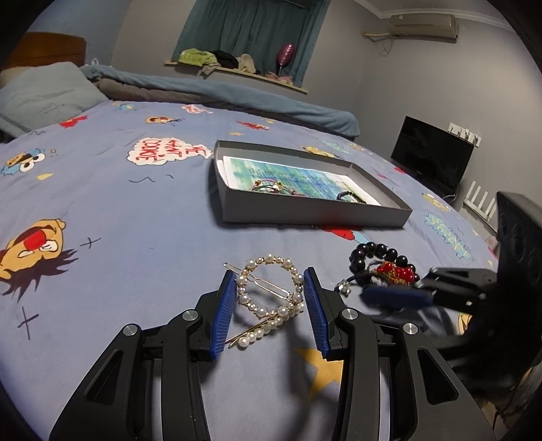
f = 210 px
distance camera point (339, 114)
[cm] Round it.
118 cm
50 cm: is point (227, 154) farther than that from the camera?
no
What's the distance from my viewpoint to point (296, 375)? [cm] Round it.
9 cm
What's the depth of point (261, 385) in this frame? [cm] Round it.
9 cm
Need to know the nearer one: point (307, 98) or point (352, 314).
point (352, 314)
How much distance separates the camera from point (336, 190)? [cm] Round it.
35 cm
